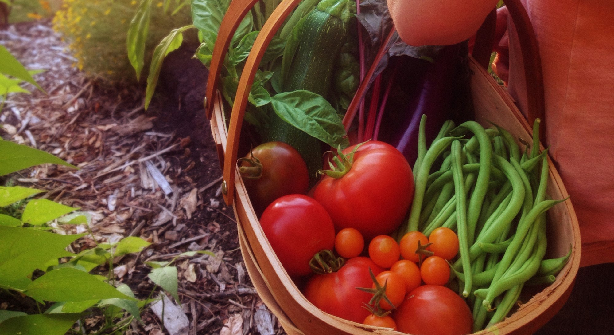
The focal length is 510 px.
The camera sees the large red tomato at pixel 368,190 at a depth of 421mm.
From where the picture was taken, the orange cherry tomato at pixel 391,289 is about 373mm away.
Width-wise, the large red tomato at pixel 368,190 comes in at 79mm.
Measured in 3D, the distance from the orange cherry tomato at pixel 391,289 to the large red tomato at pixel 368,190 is 86mm.
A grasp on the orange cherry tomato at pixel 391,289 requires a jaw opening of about 27mm.
